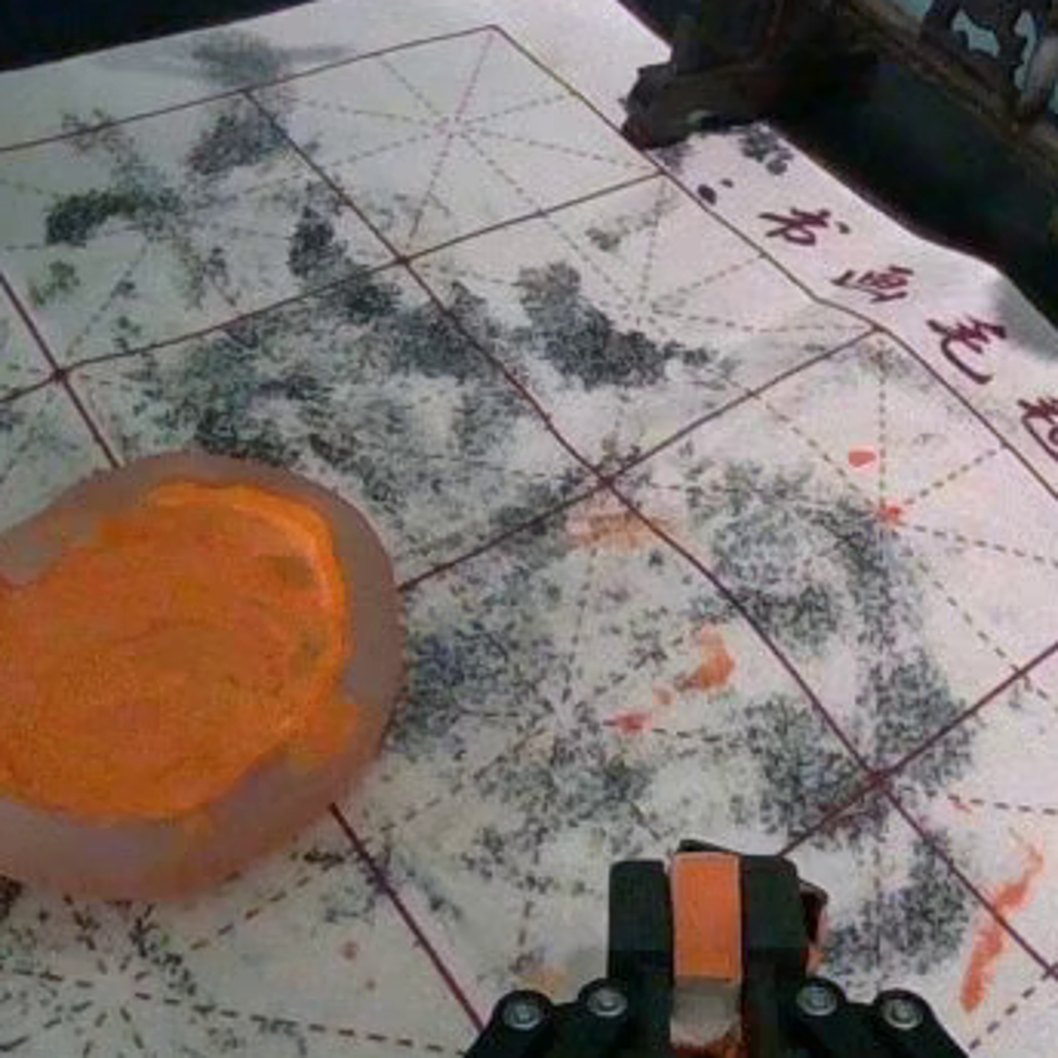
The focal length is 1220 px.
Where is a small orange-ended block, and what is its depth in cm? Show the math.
Pixel: (711, 927)
Edge pixels: (704, 853), (704, 982)
Size in pixels = 982 - 853 = 129 px
True size ~ 1.6 cm
Depth = focal length * true size / size in pixels = 1220 * 1.6 / 129 = 15.1 cm
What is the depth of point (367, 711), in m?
0.242
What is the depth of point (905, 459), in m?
0.319
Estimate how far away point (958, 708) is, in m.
0.278
